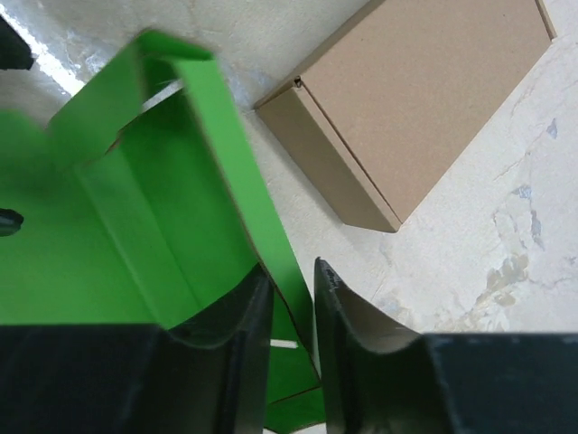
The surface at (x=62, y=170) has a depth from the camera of 6.1 inches.
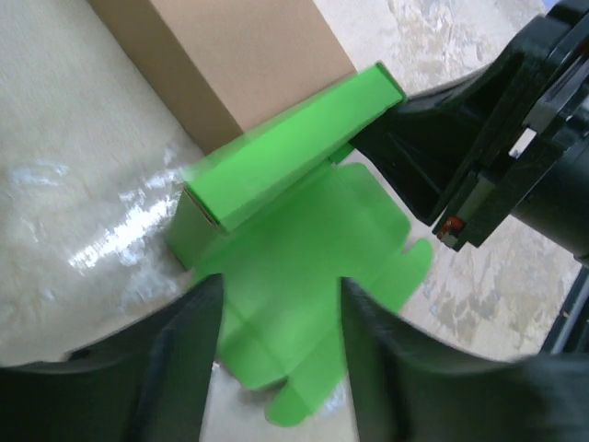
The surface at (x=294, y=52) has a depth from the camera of 7.6 inches.
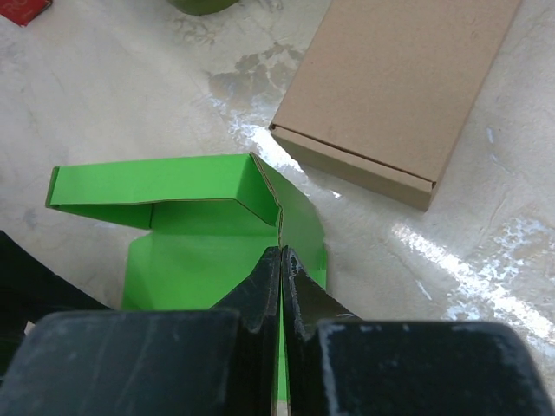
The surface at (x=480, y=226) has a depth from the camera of 7.5 inches.
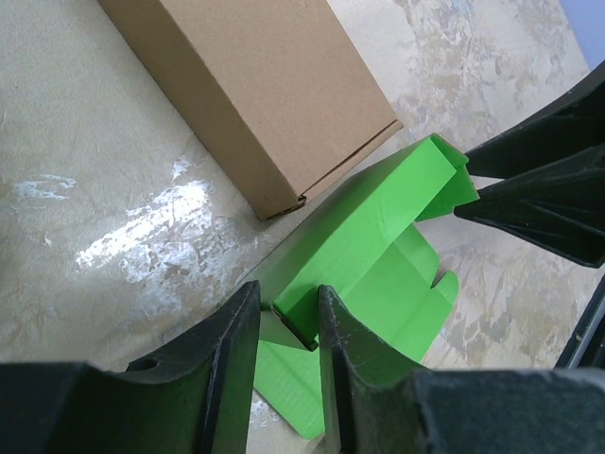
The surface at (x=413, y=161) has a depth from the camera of 7.3 inches.
